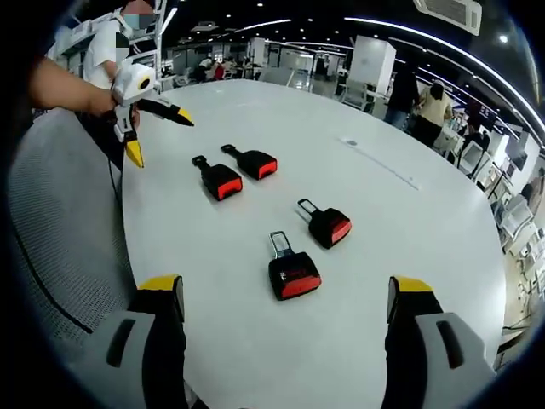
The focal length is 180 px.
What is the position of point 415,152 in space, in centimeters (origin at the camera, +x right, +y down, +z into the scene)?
(67.5, -25.3, 67.8)

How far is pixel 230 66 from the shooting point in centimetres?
350.5

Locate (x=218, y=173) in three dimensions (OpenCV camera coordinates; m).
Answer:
(-0.101, -0.050, 0.287)

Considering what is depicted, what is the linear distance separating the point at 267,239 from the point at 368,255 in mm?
157

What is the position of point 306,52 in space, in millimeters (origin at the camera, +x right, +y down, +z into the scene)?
(766, -4085, 3572)

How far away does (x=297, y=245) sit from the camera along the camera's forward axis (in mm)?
246

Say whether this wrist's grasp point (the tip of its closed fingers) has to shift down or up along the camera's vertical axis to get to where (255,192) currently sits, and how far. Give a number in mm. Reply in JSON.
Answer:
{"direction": "up", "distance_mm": 81}

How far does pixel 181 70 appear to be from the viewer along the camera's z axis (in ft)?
10.81

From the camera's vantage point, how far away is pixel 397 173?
0.47m

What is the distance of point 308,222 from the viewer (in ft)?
0.92

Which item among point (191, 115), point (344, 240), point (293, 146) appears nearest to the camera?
point (344, 240)

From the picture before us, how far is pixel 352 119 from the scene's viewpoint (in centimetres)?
75.7

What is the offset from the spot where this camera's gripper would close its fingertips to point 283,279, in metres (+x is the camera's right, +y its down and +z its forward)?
(0.002, 0.020, 0.057)

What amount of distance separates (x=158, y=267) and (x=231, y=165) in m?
0.24

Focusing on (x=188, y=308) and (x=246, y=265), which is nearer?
(x=188, y=308)

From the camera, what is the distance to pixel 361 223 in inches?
11.57

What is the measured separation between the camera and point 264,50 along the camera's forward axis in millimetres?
3623

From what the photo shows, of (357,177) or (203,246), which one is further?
(357,177)

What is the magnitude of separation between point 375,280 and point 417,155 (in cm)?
77.0

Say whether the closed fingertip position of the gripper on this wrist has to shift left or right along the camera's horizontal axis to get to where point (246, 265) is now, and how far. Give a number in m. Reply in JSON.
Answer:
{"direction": "left", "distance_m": 0.044}

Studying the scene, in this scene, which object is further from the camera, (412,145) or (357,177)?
(412,145)

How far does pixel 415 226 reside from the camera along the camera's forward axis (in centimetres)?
31.1

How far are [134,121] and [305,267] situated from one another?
15.09 inches

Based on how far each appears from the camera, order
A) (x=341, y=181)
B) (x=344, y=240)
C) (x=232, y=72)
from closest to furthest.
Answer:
(x=344, y=240)
(x=341, y=181)
(x=232, y=72)

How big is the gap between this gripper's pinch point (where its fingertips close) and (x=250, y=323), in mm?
85

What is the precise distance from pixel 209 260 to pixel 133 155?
213 mm

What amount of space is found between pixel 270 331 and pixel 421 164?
82.2cm
